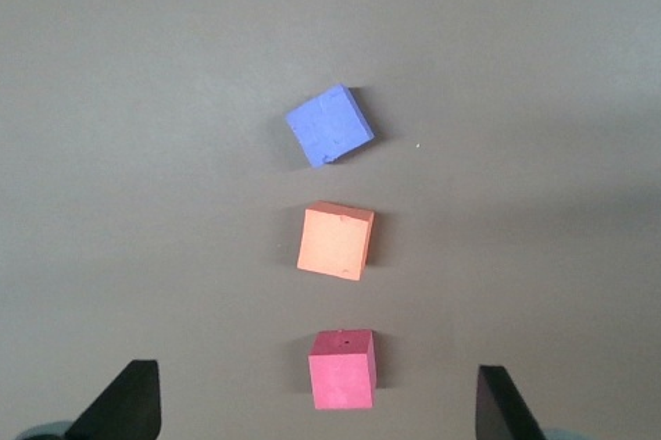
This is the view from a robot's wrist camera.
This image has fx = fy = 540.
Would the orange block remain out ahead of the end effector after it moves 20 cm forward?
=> Yes
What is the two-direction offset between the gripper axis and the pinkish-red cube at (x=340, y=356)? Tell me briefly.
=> Go 0.2 cm left and 13.3 cm down.
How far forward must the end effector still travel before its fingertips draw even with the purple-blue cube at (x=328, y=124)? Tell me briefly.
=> The purple-blue cube at (x=328, y=124): 34.8 cm.
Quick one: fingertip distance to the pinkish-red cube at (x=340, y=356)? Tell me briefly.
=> approx 38.5 cm
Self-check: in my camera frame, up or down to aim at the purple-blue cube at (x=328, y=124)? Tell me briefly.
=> Up, toward the purple-blue cube at (x=328, y=124).
